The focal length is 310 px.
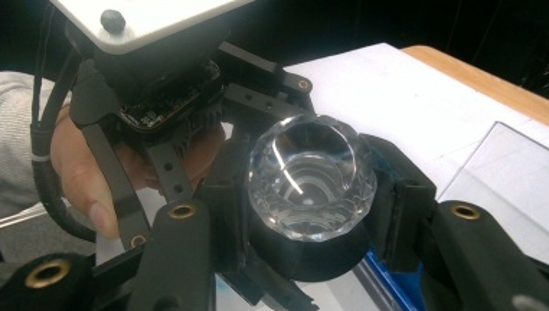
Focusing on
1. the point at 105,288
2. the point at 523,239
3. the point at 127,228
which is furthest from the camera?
the point at 523,239

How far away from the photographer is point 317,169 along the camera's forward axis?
3.04 inches

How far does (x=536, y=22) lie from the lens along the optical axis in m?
1.190

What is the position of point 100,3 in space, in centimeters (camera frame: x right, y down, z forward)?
(-4.8, -4.2, 8.6)

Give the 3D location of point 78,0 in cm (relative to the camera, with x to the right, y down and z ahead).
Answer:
(-5.3, -4.2, 8.5)

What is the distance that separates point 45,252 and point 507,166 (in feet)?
4.339

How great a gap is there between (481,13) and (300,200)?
1.531m

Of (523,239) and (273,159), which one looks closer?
(273,159)

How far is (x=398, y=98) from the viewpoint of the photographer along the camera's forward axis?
0.425 metres

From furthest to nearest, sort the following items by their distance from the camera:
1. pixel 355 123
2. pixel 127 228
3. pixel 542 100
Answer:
pixel 542 100 > pixel 355 123 > pixel 127 228

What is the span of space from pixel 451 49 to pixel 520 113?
114.5 centimetres

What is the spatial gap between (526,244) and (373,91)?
0.849 ft

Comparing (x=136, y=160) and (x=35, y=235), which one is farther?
(x=35, y=235)

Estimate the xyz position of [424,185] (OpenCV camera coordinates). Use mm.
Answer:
(34, 7, 71)

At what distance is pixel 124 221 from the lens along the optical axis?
114mm

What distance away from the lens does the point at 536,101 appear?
0.438 metres

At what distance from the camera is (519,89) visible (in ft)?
1.523

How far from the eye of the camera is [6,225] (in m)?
1.170

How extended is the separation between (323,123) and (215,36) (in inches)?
2.76

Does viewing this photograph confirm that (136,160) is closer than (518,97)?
Yes

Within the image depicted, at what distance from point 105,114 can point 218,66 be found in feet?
0.182

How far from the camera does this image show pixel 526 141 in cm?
21.2

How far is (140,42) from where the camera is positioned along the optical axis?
88 millimetres
